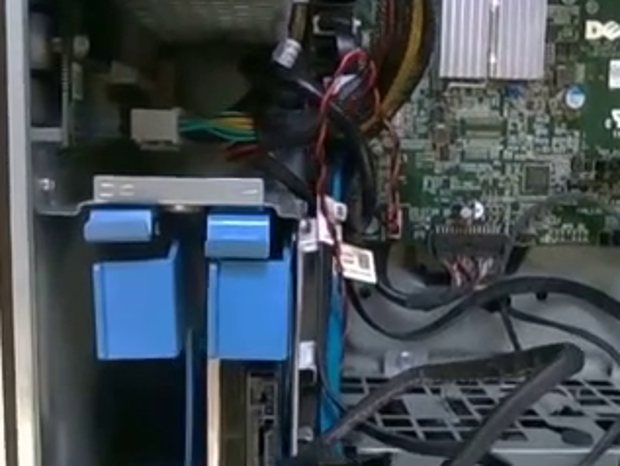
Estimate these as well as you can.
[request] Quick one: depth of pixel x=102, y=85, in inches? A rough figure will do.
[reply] Around 9 in.
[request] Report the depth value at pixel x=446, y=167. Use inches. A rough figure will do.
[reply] Roughly 13 in.
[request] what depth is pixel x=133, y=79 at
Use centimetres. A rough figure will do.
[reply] Roughly 25 cm.
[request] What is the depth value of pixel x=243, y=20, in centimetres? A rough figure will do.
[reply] Around 26 cm.
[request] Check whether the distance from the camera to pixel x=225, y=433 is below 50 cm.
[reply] yes
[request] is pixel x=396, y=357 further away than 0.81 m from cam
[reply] no
